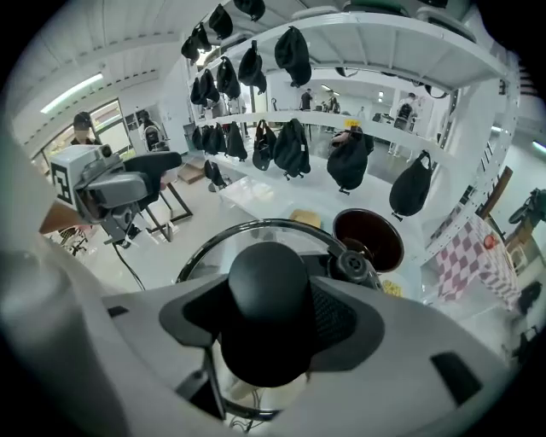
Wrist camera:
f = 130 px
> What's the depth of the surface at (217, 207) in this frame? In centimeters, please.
The z-distance from the camera to the surface at (217, 207) is 163.3 cm.
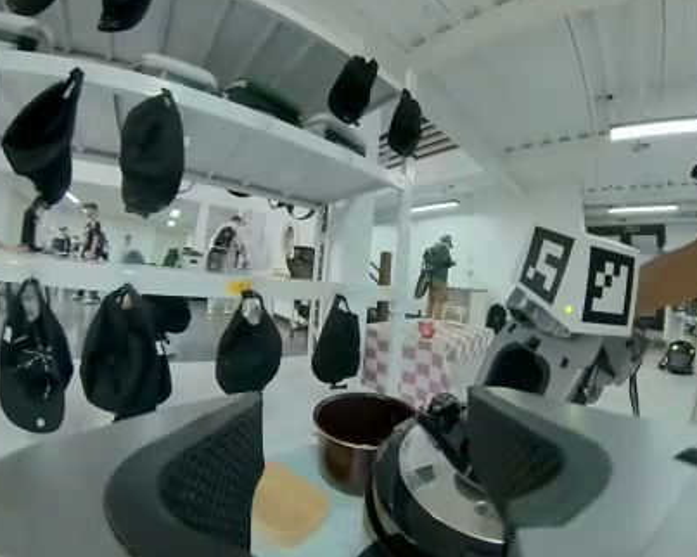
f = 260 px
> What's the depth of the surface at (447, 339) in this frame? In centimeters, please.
The z-distance from the camera to the surface at (447, 339) is 132.3 cm.
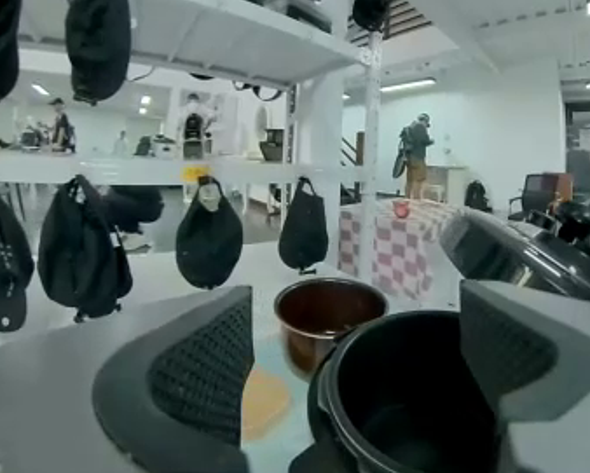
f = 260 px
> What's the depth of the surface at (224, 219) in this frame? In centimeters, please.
The z-distance from the camera to the surface at (224, 219) is 60.3 cm.
